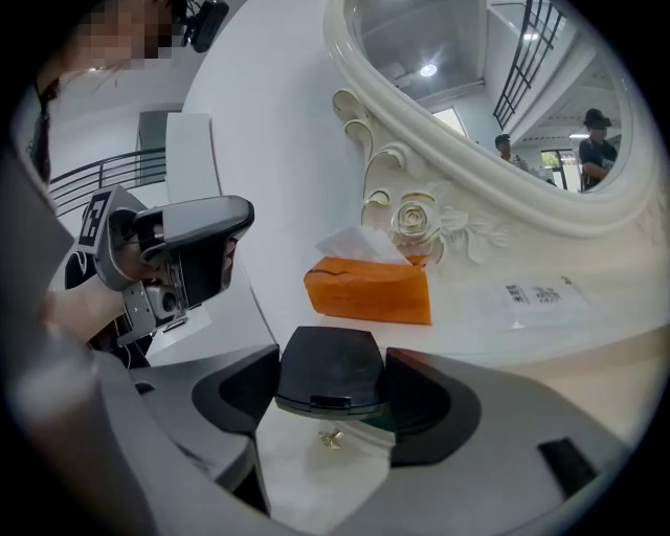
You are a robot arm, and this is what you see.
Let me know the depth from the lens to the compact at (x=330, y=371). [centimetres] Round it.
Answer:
9 cm
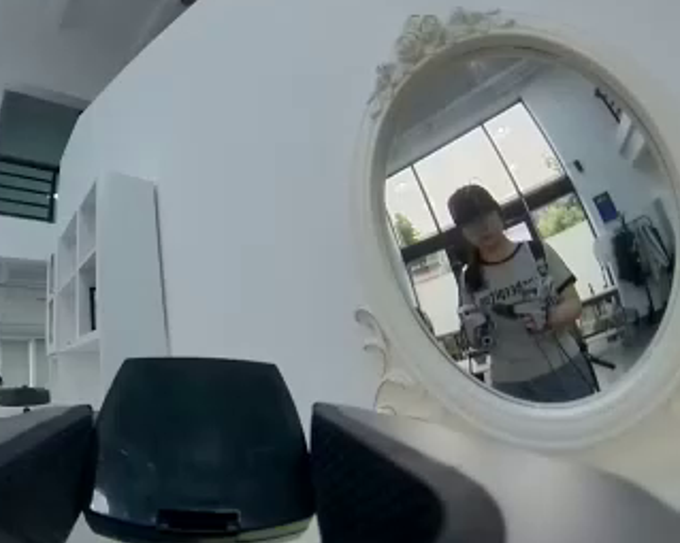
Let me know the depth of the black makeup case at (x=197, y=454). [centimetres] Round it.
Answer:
9 cm
